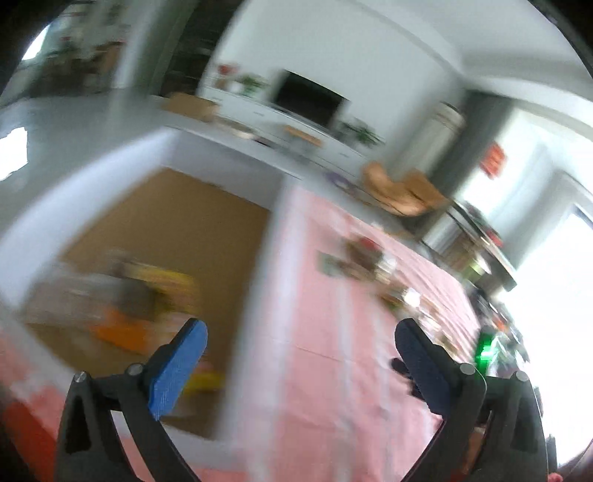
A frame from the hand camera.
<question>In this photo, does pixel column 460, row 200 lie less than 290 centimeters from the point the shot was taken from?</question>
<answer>yes</answer>
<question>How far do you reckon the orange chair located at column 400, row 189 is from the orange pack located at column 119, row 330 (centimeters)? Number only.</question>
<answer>226.9</answer>
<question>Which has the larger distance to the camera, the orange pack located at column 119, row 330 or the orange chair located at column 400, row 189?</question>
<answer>orange chair</answer>
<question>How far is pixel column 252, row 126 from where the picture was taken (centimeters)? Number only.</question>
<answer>245.6</answer>
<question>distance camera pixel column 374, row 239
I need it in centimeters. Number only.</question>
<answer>68.0</answer>
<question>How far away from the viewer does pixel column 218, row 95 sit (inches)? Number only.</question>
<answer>87.3</answer>
